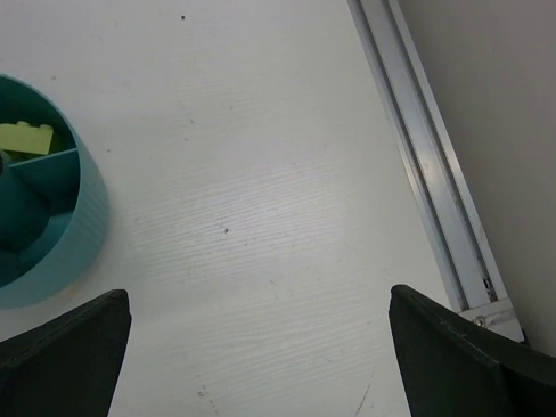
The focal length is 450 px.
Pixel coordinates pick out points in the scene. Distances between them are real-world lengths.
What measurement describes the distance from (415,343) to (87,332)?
87 mm

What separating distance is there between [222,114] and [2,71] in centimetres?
19.0

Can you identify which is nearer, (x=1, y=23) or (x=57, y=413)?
(x=57, y=413)

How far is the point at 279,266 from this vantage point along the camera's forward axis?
1.219ft

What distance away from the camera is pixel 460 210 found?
1.411 ft

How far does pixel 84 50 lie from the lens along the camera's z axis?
403 mm

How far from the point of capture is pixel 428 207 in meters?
0.426

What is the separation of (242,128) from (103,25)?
6.20 inches

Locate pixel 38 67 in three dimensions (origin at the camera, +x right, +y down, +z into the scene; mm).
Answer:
(-207, -121, 393)

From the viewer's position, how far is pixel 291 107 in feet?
1.359

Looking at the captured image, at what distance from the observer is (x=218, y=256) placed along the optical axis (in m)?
0.367

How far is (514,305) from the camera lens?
0.408 meters

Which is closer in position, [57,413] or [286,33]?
[57,413]

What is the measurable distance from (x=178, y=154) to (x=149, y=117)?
0.136ft

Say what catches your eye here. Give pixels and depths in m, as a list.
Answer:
- bowl (67, 253): 0.277 m

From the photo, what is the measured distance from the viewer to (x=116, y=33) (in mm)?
412

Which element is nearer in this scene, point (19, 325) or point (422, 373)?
point (422, 373)

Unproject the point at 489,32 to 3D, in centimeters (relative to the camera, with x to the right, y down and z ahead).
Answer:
(18.3, -15.2, 39.8)
